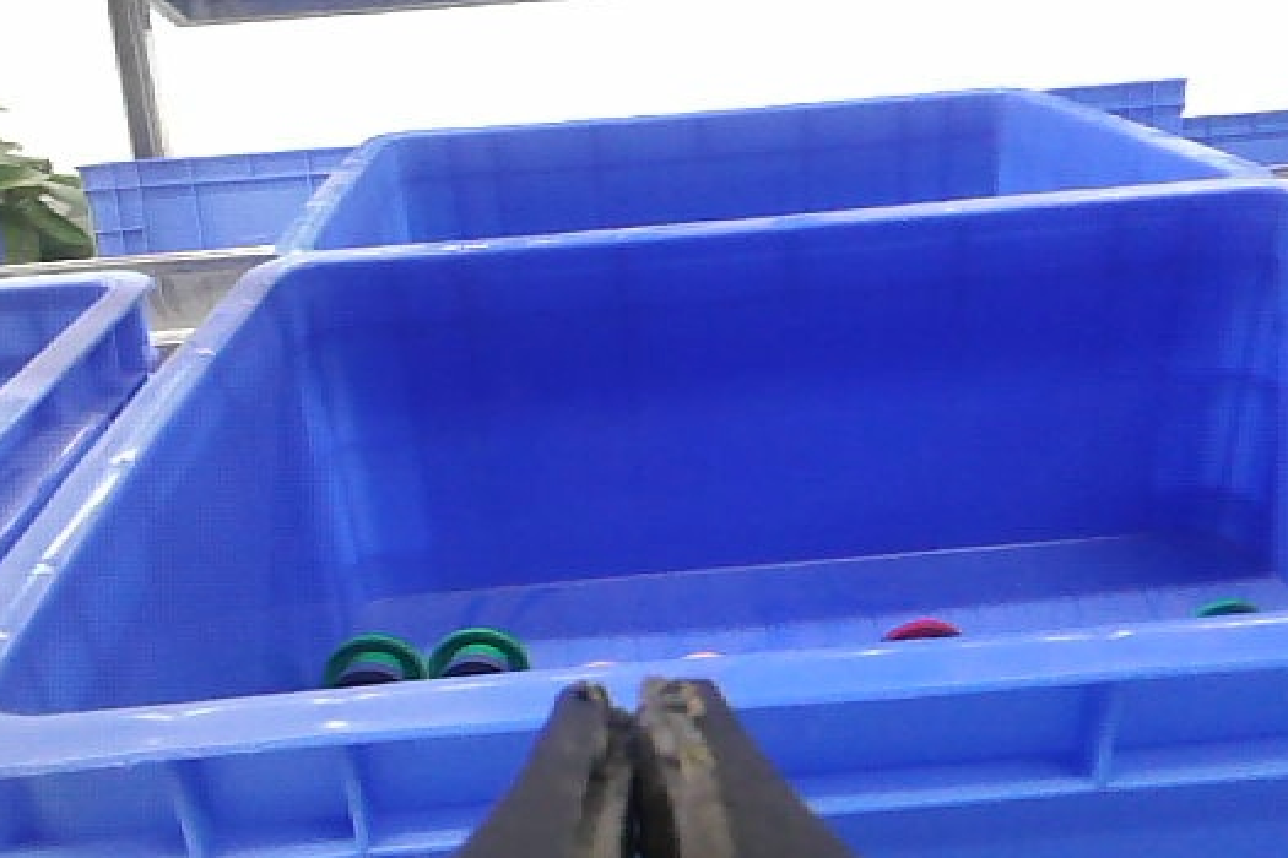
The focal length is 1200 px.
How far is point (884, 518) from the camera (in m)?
0.546
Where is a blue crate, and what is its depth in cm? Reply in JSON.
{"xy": [604, 175], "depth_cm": 79.6}
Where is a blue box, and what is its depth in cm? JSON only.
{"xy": [1056, 422], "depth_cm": 53.1}
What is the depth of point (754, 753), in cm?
10.0
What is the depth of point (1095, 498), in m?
0.549
